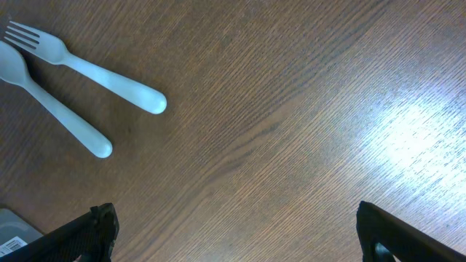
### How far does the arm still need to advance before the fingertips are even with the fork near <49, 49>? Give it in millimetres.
162 millimetres

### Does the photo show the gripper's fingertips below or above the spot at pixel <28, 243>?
above

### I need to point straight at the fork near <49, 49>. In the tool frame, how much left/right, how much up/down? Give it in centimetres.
left: 17.5 centimetres, up: 4.8 centimetres

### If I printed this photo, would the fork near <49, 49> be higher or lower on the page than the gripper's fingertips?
higher

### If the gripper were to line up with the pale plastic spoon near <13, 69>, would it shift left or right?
left

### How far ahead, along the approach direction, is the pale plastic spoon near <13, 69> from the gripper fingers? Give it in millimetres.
158 millimetres

